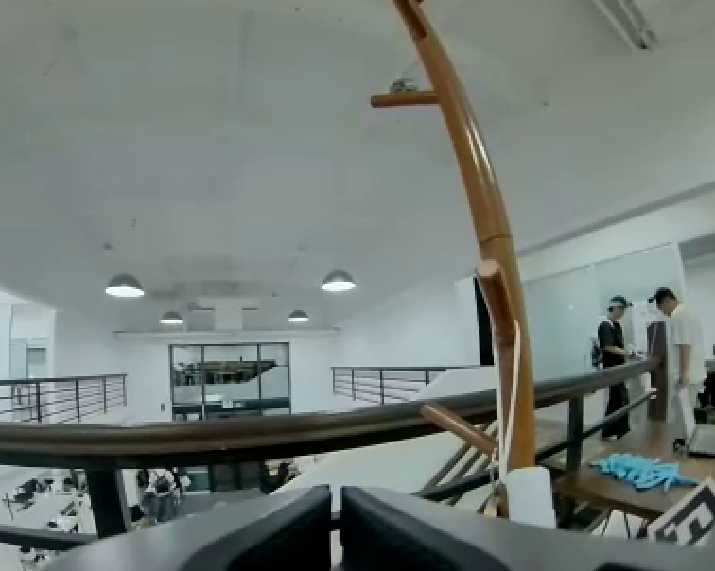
Input: Do you see a railing anywhere? Write 1 for yes and 0 for no.
Output: 1
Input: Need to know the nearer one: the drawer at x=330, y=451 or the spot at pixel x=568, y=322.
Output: I can't see the drawer here.
